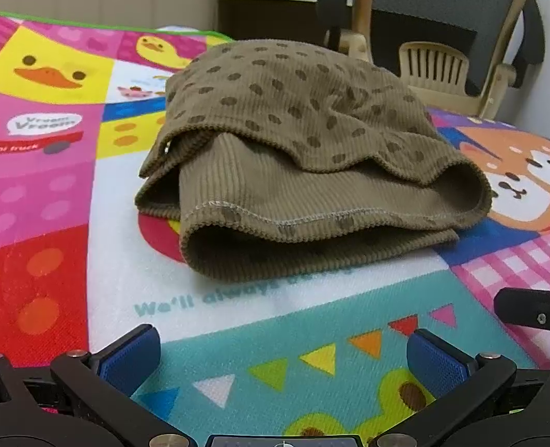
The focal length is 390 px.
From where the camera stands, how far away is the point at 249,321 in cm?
16.2

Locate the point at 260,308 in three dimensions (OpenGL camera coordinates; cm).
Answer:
(-0.6, -3.7, -16.8)

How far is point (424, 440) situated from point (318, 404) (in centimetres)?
7.6

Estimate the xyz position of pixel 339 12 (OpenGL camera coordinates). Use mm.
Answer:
(150, 504, -815)

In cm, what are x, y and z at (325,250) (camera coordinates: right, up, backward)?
(2.6, -1.4, -19.6)

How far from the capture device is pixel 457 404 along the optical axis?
6.8 cm

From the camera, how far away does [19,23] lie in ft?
1.523

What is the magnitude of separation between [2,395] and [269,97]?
0.696 ft

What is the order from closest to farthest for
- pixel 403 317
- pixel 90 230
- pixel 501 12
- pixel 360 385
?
pixel 360 385
pixel 403 317
pixel 90 230
pixel 501 12

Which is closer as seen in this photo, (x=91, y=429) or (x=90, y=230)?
(x=91, y=429)

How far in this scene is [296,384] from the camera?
13.7cm

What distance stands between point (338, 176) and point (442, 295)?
8.8 centimetres

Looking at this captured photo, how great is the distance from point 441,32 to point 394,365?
980mm

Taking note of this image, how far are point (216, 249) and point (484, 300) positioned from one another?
0.141 metres

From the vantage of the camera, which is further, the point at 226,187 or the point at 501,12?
the point at 501,12

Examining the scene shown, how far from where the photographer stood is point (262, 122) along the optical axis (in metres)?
0.216

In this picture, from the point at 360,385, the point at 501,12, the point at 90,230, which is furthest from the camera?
the point at 501,12

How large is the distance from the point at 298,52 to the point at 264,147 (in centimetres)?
11.5

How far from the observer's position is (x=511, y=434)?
5.5 centimetres

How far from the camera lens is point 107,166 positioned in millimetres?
276

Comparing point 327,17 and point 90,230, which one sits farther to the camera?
point 327,17

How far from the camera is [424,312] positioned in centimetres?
17.1

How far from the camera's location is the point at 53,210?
225 millimetres
